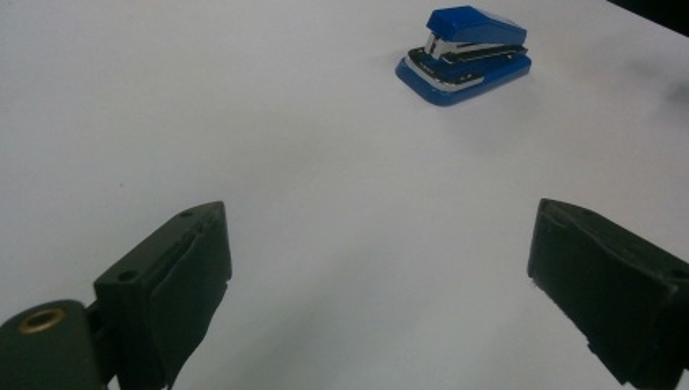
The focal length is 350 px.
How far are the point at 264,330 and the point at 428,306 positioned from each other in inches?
2.93

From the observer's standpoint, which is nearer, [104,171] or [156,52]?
[104,171]

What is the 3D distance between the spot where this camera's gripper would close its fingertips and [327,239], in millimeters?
69

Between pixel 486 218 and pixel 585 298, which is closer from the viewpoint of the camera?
pixel 585 298

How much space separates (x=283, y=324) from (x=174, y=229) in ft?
0.280

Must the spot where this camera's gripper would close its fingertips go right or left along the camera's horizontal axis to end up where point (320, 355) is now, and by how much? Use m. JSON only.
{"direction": "left", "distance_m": 0.019}

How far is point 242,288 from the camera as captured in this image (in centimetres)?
15.5

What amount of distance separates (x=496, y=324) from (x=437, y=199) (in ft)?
0.246

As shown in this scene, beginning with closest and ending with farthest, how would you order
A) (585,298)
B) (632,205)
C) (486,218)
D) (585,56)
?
1. (585,298)
2. (486,218)
3. (632,205)
4. (585,56)

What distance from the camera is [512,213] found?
0.692ft

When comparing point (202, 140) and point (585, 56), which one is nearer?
point (202, 140)

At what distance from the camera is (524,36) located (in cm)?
30.2

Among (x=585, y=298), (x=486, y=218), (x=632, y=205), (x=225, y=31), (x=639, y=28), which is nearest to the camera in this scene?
(x=585, y=298)

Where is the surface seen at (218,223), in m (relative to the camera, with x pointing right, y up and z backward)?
(-0.031, -0.007, -0.087)

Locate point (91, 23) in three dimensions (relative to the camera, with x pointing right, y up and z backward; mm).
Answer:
(-189, 128, -261)

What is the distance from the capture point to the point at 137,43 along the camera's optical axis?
0.256 m

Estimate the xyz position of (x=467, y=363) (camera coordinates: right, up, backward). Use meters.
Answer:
(0.052, -0.072, -0.150)

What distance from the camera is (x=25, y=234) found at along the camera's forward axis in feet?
0.504

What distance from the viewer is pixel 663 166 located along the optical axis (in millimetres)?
270

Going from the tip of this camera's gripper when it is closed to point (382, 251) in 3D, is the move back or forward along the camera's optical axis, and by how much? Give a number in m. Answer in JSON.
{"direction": "forward", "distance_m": 0.066}

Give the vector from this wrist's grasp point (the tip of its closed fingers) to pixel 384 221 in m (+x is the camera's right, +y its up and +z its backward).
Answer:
(0.012, -0.007, -0.077)

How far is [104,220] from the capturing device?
164mm

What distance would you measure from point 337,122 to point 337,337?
0.140 m

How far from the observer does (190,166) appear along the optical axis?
19.2 centimetres

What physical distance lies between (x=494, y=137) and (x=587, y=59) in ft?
0.722

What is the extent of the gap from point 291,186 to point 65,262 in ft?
0.350

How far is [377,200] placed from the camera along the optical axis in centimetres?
19.9
